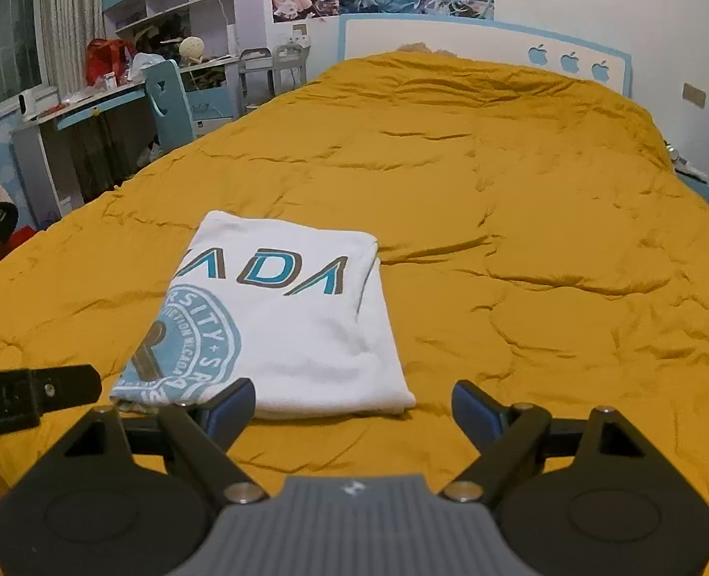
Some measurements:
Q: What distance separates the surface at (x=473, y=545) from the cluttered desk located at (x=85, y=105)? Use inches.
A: 95.6 inches
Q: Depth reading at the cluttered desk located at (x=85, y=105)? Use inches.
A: 60.9 inches
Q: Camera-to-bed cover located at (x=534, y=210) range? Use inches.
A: 24.4 inches
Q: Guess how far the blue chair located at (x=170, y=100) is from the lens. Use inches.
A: 45.2 inches
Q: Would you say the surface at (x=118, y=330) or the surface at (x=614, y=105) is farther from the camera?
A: the surface at (x=614, y=105)
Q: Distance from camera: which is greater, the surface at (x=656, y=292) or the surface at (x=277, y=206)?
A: the surface at (x=277, y=206)
